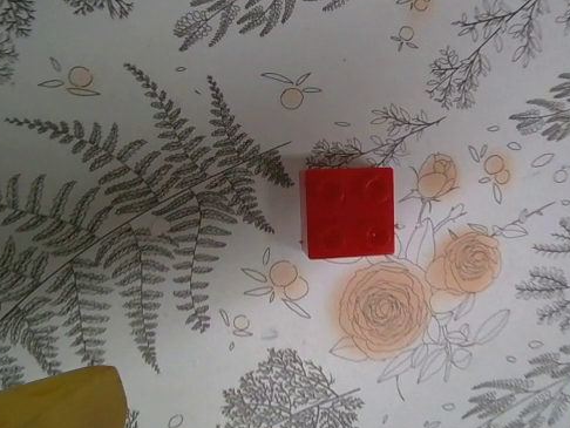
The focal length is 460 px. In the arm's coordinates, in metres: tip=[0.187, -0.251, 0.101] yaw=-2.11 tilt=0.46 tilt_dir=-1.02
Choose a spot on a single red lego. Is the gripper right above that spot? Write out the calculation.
Single red lego: pixel (346, 211)
Going straight down, the gripper lands at: (299, 293)
Error right in the picture: about 0.015 m
Error up in the picture: about 0.032 m
Picture right, in the arm's axes = (cos(yaw), sin(yaw)) = (cos(-2.11), sin(-2.11)) = (-0.513, -0.858)
Picture up, in the arm's axes = (-sin(yaw), cos(yaw)) = (0.858, -0.513)
Move = error right * picture right + error up * picture up = 0.015 * (-0.513, -0.858) + 0.032 * (0.858, -0.513) = (0.020, -0.029) m
New position = tip + move = (0.187, -0.251) + (0.020, -0.029) = (0.207, -0.280) m
Length of the move = sqrt(0.020^2 + (-0.029)^2) = 0.035 m
Lined up (within 0.02 m)? 0.035 >= 0.02, so no
